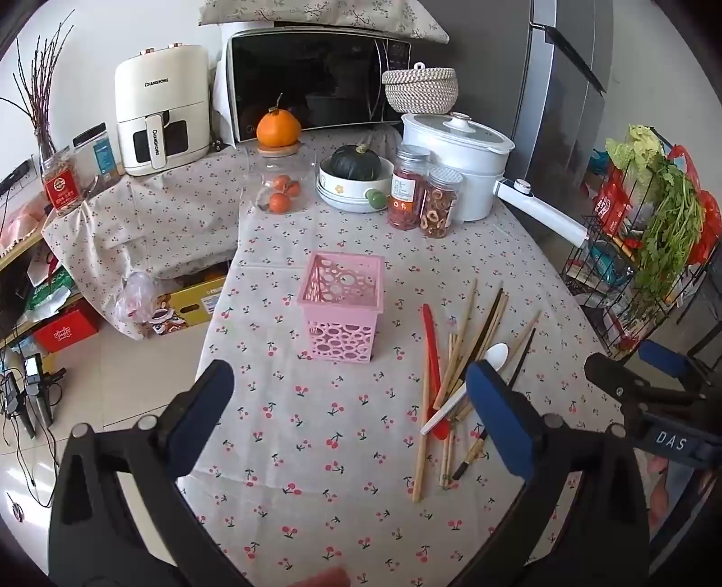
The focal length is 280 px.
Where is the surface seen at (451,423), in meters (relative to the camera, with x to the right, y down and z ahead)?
(0.106, 0.144, 0.248)

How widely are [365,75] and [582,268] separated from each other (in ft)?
2.30

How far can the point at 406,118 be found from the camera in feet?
1.50

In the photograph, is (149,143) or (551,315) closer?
(551,315)

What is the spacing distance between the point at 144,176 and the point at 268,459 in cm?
61.9

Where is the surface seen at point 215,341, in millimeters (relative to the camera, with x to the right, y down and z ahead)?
(-167, 72, 315)

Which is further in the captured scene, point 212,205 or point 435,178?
point 212,205

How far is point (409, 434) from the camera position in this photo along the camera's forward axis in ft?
0.81

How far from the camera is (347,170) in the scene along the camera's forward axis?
0.48 meters

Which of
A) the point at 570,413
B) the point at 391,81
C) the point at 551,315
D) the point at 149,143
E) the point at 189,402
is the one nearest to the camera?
the point at 189,402

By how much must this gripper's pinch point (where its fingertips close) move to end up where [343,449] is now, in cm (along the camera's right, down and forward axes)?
(-0.5, 12.4, 10.4)

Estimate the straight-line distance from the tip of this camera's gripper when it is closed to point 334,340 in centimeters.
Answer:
15.4

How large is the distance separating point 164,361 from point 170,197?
0.42m

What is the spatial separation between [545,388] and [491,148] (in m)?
0.38

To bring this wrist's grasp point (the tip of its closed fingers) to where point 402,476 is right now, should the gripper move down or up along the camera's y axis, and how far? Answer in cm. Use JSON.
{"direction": "down", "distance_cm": 14.7}

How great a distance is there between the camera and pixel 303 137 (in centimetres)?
60.7

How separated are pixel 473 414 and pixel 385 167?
466 mm

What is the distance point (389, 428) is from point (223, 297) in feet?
0.91

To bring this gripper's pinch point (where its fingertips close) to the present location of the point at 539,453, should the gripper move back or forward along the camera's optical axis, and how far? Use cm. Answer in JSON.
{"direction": "back", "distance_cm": 7.8}

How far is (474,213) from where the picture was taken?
495mm

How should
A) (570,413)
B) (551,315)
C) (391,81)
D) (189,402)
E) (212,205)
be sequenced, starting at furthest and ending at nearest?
(212,205), (391,81), (551,315), (570,413), (189,402)

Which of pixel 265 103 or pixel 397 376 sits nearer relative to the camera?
pixel 397 376

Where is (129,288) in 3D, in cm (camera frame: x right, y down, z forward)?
(-49.2, 0.9, 48.2)

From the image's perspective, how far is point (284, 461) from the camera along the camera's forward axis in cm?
22.1

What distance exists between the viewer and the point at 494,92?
1.756 feet

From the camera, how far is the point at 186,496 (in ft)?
0.57

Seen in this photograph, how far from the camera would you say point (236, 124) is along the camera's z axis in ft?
1.55
